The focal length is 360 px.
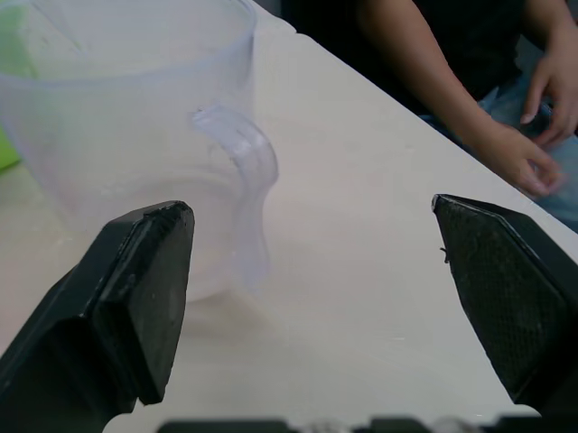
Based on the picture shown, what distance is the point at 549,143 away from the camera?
0.59m

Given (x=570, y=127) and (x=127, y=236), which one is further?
(x=570, y=127)

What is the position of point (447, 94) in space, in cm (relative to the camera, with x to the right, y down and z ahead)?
(25.1, -19.1, 55.6)

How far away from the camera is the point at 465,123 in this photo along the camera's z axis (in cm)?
55.2

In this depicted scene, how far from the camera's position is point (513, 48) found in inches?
28.50

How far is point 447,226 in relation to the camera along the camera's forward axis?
0.311ft

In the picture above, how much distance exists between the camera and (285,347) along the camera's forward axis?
144 millimetres

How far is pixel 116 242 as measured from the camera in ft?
0.22

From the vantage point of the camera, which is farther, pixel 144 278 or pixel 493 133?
pixel 493 133

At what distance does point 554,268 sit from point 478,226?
0.02 m

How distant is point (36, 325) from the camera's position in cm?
5.4

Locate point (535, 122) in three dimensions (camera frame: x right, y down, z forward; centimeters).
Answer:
(45.7, -17.2, 64.7)

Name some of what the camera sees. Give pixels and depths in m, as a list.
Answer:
- person [451, 82]: 0.557 m

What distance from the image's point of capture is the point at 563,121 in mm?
579

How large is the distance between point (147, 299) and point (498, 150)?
59.6 cm

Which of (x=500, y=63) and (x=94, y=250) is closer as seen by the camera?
(x=94, y=250)

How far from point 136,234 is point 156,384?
2.9cm

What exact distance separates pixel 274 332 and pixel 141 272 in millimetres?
95
